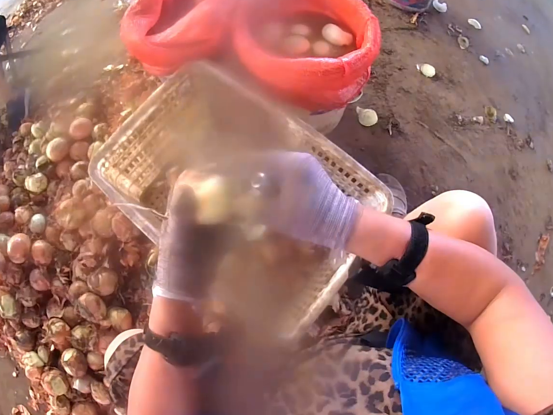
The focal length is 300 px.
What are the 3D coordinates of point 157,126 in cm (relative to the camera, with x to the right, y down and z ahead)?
(-27.3, -19.2, 63.5)

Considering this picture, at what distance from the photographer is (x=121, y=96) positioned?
0.843m

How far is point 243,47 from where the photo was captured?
0.524 m

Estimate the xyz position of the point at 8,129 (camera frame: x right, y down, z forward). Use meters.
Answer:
(-1.206, -0.374, 0.901)

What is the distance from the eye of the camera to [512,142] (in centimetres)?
87.8

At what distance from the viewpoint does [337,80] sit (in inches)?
21.55

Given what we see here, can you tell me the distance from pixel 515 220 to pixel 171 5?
125.5 cm

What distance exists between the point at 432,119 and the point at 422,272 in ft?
2.653

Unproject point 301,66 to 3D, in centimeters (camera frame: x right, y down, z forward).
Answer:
(5.3, -27.1, 52.8)

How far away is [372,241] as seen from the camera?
0.281 m

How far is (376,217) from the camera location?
0.288 metres

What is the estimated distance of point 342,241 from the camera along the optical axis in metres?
0.283

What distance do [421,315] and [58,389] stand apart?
1.002m

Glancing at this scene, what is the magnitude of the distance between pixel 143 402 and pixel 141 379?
2.9cm

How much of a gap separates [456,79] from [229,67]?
92.9 centimetres

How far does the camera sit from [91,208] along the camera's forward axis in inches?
30.23

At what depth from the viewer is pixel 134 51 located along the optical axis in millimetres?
538

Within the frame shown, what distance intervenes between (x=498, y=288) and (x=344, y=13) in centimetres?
64.5
